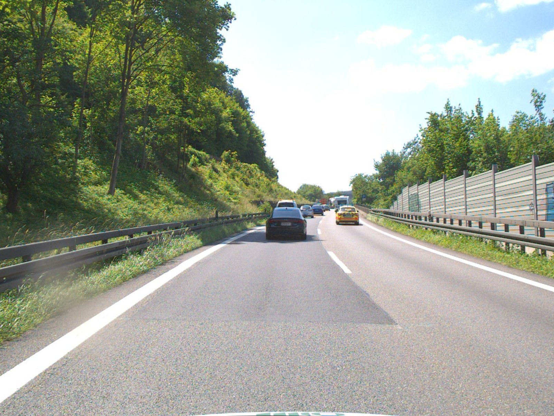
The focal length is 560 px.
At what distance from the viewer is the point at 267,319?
7.61 meters

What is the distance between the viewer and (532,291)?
10890 millimetres

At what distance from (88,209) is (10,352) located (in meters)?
23.4

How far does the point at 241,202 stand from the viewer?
52.3 metres

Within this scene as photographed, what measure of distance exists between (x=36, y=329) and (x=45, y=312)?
703mm

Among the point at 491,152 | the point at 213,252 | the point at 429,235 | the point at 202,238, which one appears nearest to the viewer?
the point at 213,252

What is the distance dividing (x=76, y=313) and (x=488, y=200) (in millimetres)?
20397

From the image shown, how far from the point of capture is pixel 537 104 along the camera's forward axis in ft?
82.4

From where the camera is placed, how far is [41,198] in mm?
27363

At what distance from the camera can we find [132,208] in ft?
107

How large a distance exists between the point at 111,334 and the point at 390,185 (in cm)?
7149

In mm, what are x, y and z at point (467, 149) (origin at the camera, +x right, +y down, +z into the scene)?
(12037, -3507, 35417)

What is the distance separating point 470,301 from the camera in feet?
31.3

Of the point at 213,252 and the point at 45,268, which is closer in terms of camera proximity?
the point at 45,268

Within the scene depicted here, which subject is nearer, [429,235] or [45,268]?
[45,268]

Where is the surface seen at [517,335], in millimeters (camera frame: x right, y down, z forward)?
(2977, 1507, 6974)

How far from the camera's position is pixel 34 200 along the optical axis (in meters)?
27.3

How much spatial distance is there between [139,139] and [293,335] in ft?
128

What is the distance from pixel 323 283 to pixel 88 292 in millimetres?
4628

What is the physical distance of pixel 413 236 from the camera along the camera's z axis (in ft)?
96.1

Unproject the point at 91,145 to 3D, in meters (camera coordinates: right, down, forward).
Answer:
(-13.28, -4.29, 39.80)

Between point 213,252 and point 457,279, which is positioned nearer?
point 457,279

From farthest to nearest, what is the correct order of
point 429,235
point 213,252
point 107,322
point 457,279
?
1. point 429,235
2. point 213,252
3. point 457,279
4. point 107,322
